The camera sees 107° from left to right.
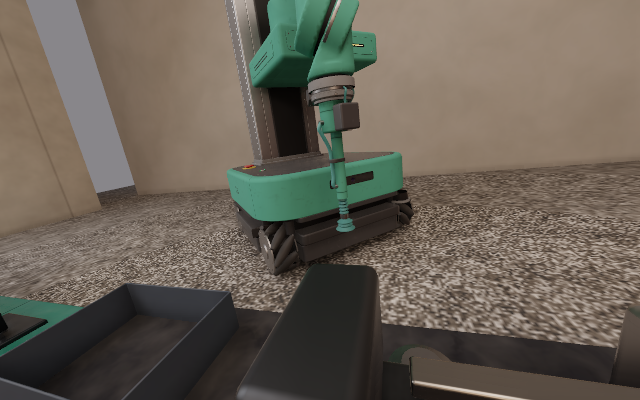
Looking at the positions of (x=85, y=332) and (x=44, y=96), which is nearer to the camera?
(x=85, y=332)

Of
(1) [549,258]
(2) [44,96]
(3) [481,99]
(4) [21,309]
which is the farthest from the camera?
(2) [44,96]

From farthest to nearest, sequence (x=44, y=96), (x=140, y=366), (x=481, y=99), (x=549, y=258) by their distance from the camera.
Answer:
(x=44, y=96) → (x=481, y=99) → (x=549, y=258) → (x=140, y=366)

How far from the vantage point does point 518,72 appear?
1354 mm

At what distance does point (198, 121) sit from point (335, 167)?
6.660 ft

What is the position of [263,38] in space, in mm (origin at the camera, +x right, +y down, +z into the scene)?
(-193, -552, 818)

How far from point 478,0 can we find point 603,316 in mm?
1642

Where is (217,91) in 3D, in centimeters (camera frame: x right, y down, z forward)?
(-81.0, -85.7, 189.1)

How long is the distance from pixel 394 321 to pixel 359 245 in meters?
0.317

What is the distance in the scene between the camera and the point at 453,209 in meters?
0.937

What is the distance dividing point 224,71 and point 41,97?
1.188 metres

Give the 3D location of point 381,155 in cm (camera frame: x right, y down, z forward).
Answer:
(18.0, -13.0, 70.0)

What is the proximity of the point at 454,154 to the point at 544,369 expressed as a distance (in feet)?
4.830

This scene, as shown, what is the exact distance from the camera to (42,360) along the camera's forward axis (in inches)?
14.88

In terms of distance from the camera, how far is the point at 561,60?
1291 mm

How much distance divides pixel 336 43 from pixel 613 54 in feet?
6.004

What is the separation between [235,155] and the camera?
2004 millimetres

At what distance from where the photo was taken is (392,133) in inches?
63.89

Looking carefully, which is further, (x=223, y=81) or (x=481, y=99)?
(x=223, y=81)

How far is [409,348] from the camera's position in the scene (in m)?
0.347

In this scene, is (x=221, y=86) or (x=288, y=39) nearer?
(x=288, y=39)

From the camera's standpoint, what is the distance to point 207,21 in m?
1.761

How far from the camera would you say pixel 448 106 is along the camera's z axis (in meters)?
1.491
